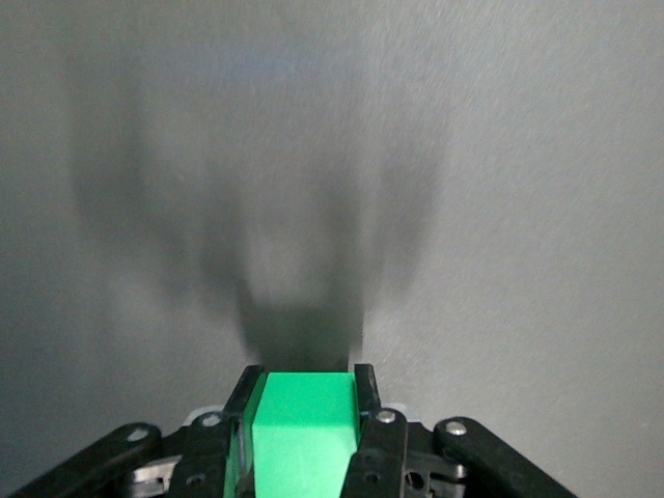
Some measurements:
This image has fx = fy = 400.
Question: Find how much deeper point column 448, row 37 is than point column 543, row 476 in this image. [mm]
Answer: 54

Question: Point to a green cube, then give the depth in mm.
Answer: column 301, row 432, 129mm

